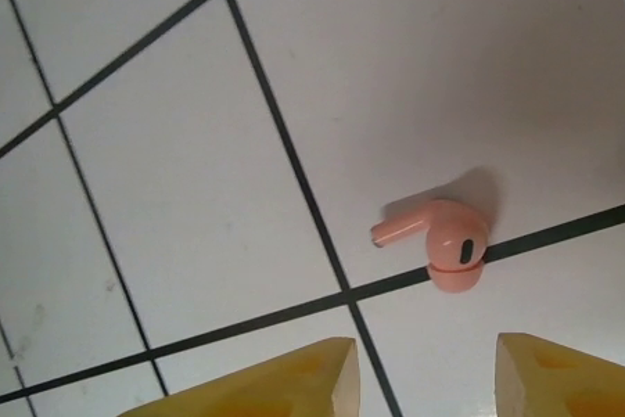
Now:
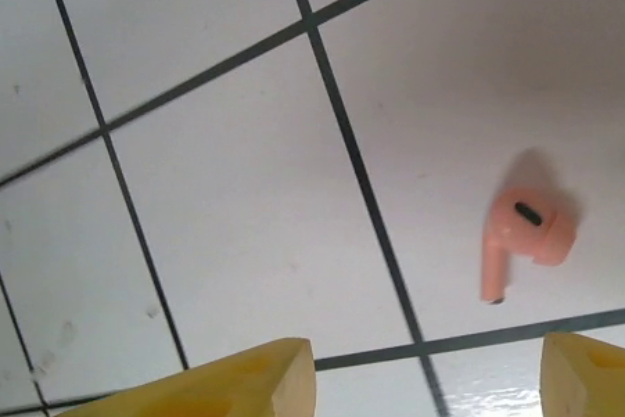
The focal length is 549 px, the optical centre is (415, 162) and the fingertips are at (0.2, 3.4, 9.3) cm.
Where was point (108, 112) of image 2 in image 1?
[58, 93]
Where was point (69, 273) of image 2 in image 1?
[37, 257]
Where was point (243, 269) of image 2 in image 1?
[185, 233]
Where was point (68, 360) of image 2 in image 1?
[41, 343]
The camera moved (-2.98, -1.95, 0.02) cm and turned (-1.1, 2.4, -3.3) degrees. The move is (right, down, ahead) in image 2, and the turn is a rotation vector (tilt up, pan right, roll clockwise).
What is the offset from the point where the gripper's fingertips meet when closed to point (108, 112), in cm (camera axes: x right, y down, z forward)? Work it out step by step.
In image 1: (58, 93)
Lens distortion: small
Without the rotation = (58, 93) rotated by (1.1, -2.4, 3.3) degrees = (28, 58)
Parallax in x = 28 - 108 = -80 px
Pixels from centre = 28 - 415 = -387 px
Depth = (focal length × move right - pixels from centre × move ahead) / parallax = (549 × (-2.98) - (-387) × 0.02) / (-80) = (-1636.02 - (-7.74)) / (-80) = -1628.28 / (-80) = 20.4 cm
Right of the camera = (x - centre x) × depth / focal length = (108 - 415) × 20.4 / 549 = -11.4 cm
Down from the camera = (y - centre y) × depth / focal length = (112 - 162) × 20.4 / 549 = -1.9 cm
Offset = (right, down, depth) - fingertips = (-11.4, -1.9, 20.4) - (0.2, 3.4, 9.3) = (-11.6, -5.3, 11.1) cm
Would closing now pinch that exact spot? no
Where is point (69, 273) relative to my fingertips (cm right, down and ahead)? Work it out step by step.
In image 1: (37, 257)
Lens distortion: small
Without the rotation = (37, 257) rotated by (1.1, -2.4, 3.3) degrees = (-2, 226)
Parallax in x = -2 - 69 = -71 px
Pixels from centre = -2 - 415 = -417 px
Depth = (focal length × move right - pixels from centre × move ahead) / parallax = (549 × (-2.98) - (-417) × 0.02) / (-71) = (-1636.02 - (-8.34)) / (-71) = -1627.68 / (-71) = 22.9 cm
Right of the camera = (x - centre x) × depth / focal length = (69 - 415) × 22.9 / 549 = -14.4 cm
Down from the camera = (y - centre y) × depth / focal length = (273 - 162) × 22.9 / 549 = 4.6 cm
Offset = (right, down, depth) - fingertips = (-14.4, 4.6, 22.9) - (0.2, 3.4, 9.3) = (-14.6, 1.2, 13.6) cm
Would closing now pinch that exact spot? no
